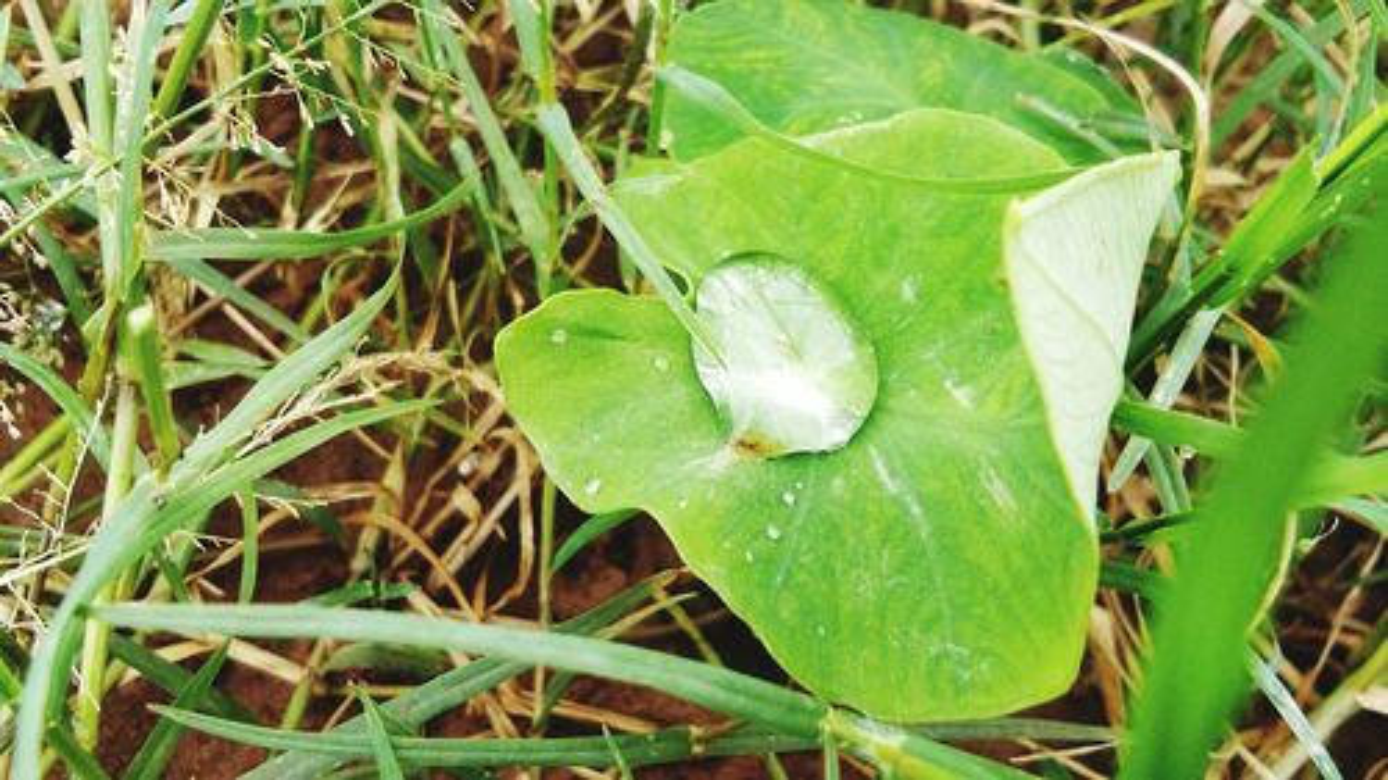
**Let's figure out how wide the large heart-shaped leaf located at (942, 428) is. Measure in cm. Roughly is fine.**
10 centimetres

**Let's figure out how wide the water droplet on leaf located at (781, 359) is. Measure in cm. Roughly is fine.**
3 centimetres

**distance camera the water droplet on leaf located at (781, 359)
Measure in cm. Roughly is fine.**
42 centimetres

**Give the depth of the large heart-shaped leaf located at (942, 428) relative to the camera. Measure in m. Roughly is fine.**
0.40 metres

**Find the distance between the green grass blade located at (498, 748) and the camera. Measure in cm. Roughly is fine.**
41 centimetres

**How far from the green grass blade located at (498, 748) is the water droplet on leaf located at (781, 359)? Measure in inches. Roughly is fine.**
3 inches

